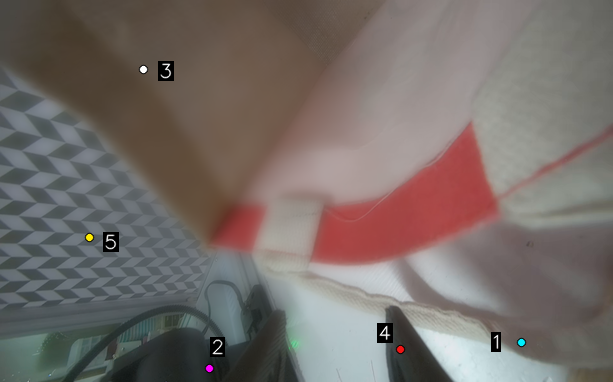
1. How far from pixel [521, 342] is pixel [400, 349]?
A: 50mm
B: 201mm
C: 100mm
C
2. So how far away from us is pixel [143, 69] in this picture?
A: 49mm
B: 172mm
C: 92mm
C
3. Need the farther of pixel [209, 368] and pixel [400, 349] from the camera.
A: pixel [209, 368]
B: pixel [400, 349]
A
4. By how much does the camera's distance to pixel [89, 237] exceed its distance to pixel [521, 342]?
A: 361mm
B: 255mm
B
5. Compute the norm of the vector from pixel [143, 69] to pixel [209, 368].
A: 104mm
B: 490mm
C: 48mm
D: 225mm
D
